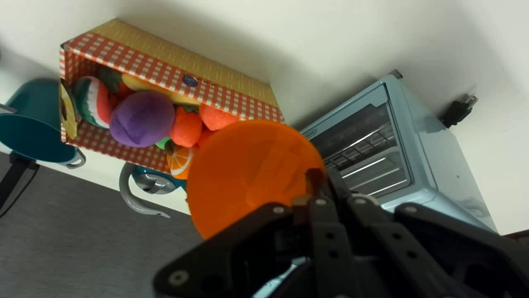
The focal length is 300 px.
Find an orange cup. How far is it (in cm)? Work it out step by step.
Location: (254, 159)
Opposite edges: (187, 194), (311, 144)
Size in the image = √((311 - 187)² + (194 - 144)²) = 134 px
Physical size ≈ 7.9 cm
Depth = focal length · physical size / size in the image = 300 · 7.9 / 134 = 17.7 cm
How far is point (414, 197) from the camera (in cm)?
29.6
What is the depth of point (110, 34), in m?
0.332
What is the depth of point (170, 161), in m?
0.445
